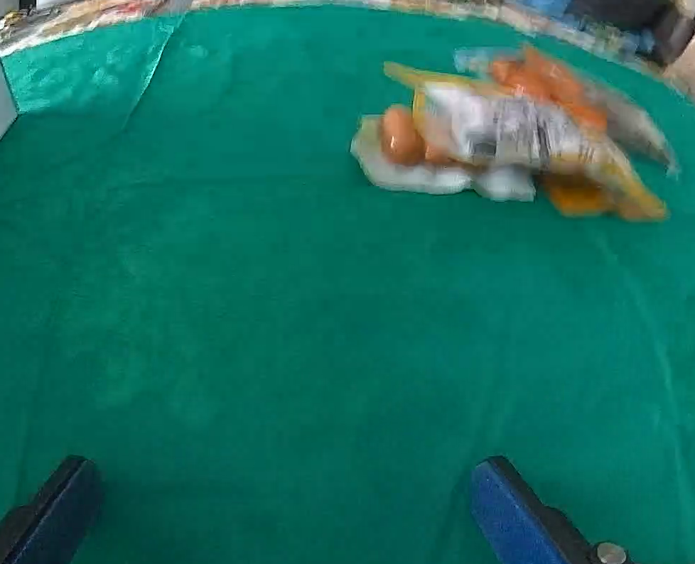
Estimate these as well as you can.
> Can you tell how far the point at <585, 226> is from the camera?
8.2 in
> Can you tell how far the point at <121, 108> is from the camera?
9.8 in
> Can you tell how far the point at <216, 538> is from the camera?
3.9 in
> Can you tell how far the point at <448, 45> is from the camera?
14.5 in
